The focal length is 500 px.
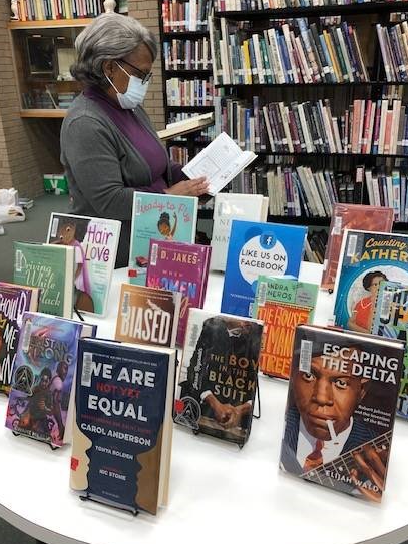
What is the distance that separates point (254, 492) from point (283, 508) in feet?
0.18

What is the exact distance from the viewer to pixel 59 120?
639cm

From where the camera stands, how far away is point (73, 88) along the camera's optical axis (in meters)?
5.96

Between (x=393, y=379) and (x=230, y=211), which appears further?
(x=230, y=211)

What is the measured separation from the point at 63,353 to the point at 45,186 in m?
5.86

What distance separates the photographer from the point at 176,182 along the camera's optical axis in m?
2.14

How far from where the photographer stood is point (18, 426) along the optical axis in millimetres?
941

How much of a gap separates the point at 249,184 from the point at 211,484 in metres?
2.97

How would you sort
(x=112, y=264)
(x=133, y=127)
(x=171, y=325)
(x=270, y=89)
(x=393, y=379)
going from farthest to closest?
(x=270, y=89) → (x=133, y=127) → (x=112, y=264) → (x=171, y=325) → (x=393, y=379)

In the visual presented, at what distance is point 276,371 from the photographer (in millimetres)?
1094

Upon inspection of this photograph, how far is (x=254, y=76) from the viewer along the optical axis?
3203 mm

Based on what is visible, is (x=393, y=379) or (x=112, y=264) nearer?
(x=393, y=379)

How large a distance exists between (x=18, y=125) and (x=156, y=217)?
16.6ft

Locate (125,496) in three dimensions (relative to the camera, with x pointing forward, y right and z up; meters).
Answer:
(0.78, -0.12, -0.36)

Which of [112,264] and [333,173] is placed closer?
[112,264]

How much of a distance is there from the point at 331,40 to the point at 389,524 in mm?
2897

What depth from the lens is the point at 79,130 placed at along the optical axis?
165cm

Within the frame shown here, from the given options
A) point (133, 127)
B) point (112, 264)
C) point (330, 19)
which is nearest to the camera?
point (112, 264)

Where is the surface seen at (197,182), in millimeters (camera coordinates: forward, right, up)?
(1901, -23, 338)

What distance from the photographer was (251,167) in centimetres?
366

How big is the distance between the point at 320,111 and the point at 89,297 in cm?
239

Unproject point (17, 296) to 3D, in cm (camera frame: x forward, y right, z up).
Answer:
(106, -40, -5)

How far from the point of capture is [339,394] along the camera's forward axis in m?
0.79
